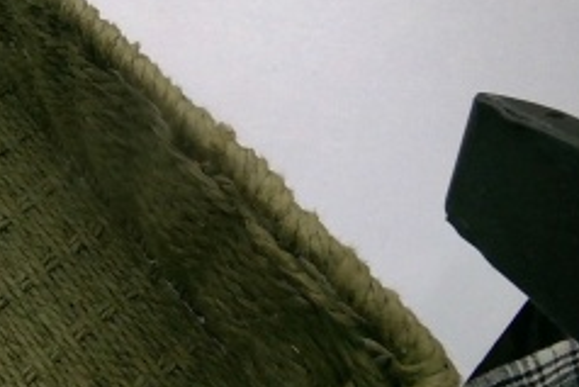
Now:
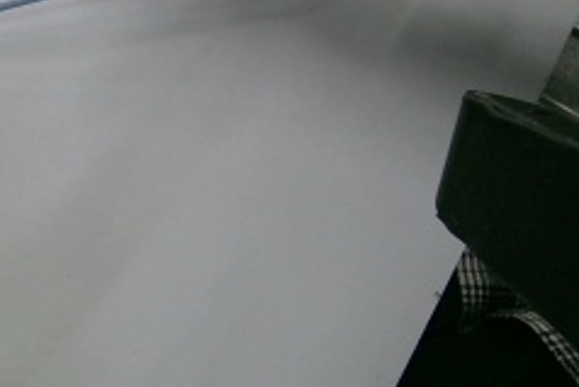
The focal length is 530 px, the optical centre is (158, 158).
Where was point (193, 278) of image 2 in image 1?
[393, 86]
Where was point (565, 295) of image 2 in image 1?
on the gripper
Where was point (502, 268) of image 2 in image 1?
on the gripper
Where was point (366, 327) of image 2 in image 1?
hidden
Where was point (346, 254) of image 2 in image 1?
[548, 90]
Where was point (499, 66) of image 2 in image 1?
out of view
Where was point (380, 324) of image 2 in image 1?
out of view
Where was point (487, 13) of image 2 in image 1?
out of view
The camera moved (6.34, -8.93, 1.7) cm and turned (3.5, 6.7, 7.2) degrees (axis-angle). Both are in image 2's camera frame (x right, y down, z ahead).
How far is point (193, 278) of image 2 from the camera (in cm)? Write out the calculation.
Same point in image 1: (393, 86)
Lens distortion: small
Corrected for the turn = (393, 86) rotated by (-3.5, -6.7, -7.2) degrees = (313, 97)
Parallax in y = 97 − 278 = -181 px
Pixels from centre = 97 − 158 = -61 px
Depth = (focal length × move down − pixels from centre × move ahead) ÷ parallax = (530 × (-8.93) − (-61) × 1.7) ÷ (-181) = (-4732.9 − (-103.7)) ÷ (-181) = -4629.2 ÷ (-181) = 25.6 cm
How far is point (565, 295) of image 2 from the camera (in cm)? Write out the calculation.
Same point in image 1: it moves with the camera, so can't triangulate
Depth by eye ≈ 7.1 cm
